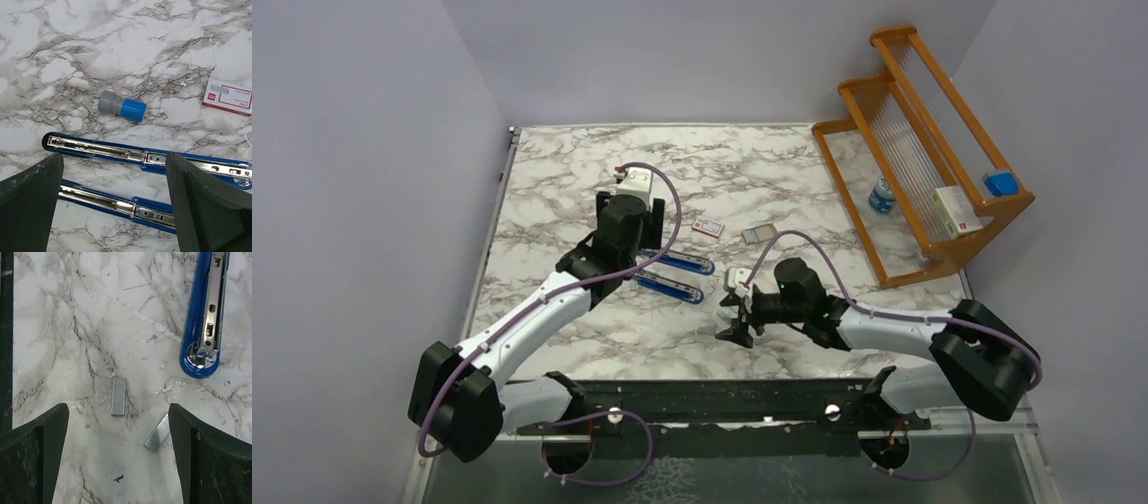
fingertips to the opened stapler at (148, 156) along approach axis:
7.9 centimeters.
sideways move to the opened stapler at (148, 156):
Right 3.6 centimeters.
